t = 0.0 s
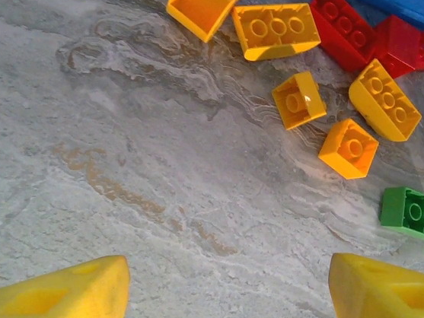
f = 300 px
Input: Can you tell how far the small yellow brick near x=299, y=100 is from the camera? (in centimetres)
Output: 20.2 centimetres
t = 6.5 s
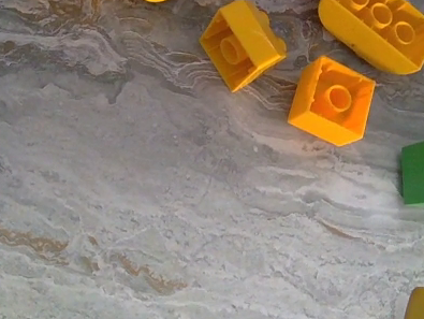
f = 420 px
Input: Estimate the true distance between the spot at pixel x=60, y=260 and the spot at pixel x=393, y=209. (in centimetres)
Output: 17.0 centimetres
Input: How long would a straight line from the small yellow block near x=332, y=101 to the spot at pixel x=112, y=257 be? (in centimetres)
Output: 12.7 centimetres
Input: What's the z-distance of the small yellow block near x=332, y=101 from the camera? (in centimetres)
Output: 21.0 centimetres
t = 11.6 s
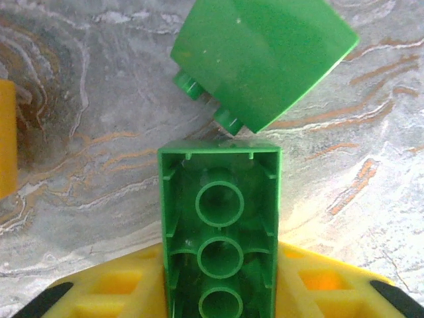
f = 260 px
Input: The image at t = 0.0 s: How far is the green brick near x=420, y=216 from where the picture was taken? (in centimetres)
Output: 22.2 centimetres
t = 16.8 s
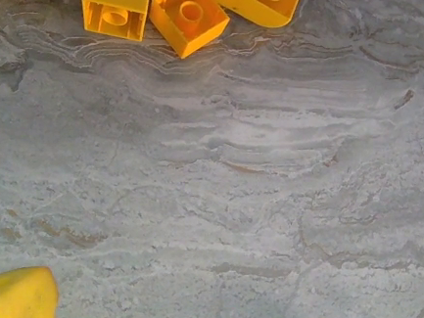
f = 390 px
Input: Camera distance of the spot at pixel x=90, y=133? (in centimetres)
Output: 20.7 centimetres
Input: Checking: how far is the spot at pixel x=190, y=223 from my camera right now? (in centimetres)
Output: 21.2 centimetres
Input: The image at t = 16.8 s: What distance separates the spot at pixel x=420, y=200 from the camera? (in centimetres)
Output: 25.4 centimetres
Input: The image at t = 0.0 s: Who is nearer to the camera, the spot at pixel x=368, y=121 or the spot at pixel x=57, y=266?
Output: the spot at pixel x=57, y=266
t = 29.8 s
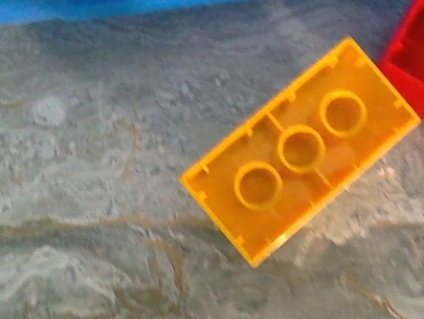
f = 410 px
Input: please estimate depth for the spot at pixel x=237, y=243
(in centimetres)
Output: 11.1 centimetres
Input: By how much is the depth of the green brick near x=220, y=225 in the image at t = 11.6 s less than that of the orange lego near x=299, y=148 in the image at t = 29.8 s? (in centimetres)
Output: 4.5 centimetres
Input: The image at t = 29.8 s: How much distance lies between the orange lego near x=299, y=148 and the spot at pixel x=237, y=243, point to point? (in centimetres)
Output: 3.3 centimetres
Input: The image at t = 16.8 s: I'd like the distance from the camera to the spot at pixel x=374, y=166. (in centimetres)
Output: 25.0 centimetres
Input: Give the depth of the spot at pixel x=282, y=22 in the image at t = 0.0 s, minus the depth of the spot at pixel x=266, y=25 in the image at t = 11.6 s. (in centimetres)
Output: 15.4 centimetres
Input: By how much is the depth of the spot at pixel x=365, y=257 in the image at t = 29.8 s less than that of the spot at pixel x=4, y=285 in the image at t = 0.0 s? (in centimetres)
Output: 2.2 centimetres
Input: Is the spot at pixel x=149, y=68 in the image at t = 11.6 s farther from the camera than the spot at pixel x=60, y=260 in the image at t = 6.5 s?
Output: no
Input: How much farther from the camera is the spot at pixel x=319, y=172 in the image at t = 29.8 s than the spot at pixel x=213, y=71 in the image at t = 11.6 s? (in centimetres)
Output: 5.0 centimetres
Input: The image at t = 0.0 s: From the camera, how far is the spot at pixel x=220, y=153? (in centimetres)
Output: 20.2 centimetres
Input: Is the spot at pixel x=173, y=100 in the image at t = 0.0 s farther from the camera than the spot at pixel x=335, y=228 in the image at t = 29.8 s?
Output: yes
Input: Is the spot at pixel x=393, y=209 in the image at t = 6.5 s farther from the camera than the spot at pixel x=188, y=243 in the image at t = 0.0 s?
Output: yes
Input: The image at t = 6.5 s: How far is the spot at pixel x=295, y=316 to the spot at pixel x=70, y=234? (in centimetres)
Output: 11.1 centimetres
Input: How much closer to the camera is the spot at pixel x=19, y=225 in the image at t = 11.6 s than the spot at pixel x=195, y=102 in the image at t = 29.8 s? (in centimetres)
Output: 4.6 centimetres
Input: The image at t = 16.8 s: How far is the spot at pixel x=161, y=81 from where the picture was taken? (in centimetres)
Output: 22.3 centimetres
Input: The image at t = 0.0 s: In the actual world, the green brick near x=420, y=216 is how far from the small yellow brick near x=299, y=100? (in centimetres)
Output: 13.4 centimetres
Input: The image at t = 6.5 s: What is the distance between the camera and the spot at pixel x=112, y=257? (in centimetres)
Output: 17.9 centimetres
